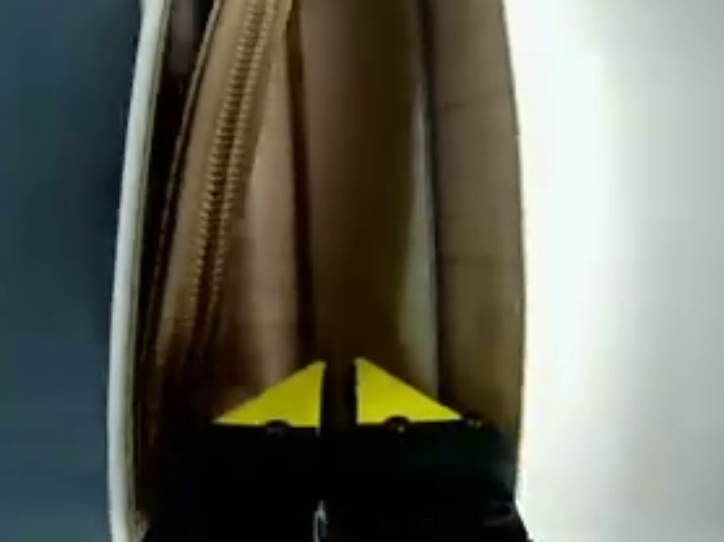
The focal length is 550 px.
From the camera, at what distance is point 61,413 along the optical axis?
165 millimetres

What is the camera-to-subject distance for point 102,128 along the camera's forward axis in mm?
164

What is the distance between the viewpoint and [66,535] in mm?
168

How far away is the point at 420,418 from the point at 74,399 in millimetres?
132

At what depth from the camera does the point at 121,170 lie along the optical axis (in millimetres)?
169

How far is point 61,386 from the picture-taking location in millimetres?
165

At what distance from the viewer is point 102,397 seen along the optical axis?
172 mm

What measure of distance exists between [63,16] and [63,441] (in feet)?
0.480

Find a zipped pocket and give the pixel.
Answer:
(230, 110)

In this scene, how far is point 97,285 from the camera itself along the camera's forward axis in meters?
0.168

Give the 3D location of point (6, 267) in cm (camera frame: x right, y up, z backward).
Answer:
(-11.4, -0.4, -15.4)

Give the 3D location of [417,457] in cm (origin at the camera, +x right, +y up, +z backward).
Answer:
(0.9, -2.9, -8.1)

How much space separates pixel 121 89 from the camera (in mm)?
166

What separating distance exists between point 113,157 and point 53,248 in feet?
0.120
